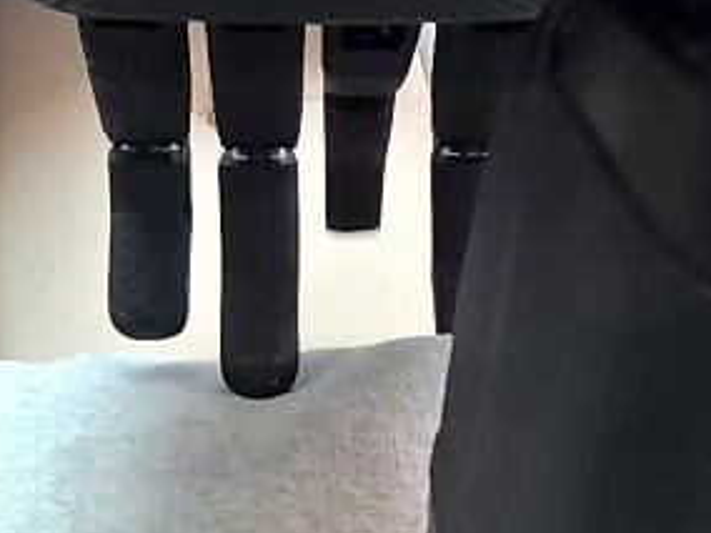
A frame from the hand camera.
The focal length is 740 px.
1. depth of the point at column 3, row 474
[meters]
I'd estimate 0.127 meters.
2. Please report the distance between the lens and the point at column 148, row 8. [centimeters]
About 7.7 centimeters.
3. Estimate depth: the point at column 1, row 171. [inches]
The depth is 17.8 inches.
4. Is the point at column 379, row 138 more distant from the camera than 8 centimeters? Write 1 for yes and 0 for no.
1
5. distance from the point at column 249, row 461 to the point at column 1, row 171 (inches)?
My estimate is 15.5 inches.
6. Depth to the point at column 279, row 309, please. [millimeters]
135 millimeters from the camera.
